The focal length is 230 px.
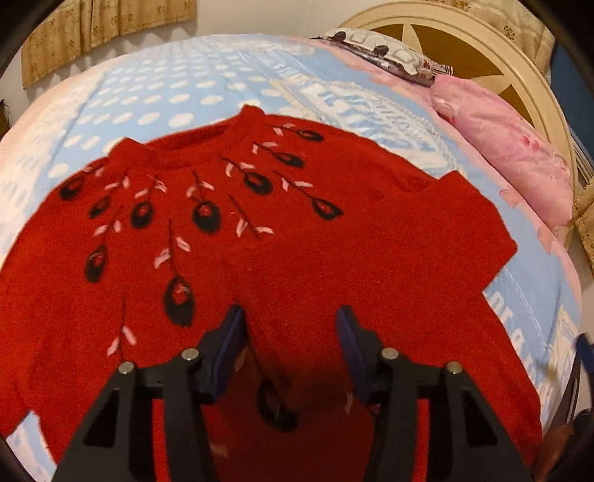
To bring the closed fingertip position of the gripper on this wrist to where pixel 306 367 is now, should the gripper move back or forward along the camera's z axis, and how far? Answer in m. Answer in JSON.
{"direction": "back", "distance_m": 0.026}

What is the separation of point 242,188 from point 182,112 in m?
0.17

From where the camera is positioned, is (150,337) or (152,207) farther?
(152,207)

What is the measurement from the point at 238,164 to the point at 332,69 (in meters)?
0.47

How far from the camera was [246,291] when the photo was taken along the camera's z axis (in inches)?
4.85

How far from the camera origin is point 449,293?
0.445 ft

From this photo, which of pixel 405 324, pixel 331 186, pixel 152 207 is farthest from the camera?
pixel 331 186

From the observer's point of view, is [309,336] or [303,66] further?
[303,66]

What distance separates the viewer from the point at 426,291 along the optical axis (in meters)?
0.13

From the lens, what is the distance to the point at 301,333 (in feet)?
0.37

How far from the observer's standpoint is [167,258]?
0.13m

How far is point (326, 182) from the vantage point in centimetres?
18.3

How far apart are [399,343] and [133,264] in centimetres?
17.4

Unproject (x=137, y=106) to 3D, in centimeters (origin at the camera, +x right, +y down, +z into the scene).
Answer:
(-22.9, -22.0, 22.9)

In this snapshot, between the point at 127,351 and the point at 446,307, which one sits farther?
the point at 446,307

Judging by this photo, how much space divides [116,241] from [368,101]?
1.442ft

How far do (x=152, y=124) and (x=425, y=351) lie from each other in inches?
13.68

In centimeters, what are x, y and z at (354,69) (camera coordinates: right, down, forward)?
(18.7, -53.2, 47.9)

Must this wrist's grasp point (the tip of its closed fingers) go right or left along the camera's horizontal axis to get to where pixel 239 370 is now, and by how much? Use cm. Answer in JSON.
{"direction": "left", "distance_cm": 2.5}

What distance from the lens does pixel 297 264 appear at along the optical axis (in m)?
0.14

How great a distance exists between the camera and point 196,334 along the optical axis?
4.31 inches

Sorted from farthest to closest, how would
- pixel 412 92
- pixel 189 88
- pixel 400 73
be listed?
pixel 400 73 > pixel 412 92 > pixel 189 88

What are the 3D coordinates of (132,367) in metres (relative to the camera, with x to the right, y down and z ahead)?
(-0.059, 0.043, 0.062)

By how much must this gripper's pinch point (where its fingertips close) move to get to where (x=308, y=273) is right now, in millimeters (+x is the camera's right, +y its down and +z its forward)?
(11, -23, 2)

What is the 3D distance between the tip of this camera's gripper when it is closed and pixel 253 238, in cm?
5.3

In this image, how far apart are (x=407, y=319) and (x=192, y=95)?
0.37m

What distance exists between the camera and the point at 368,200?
0.18m
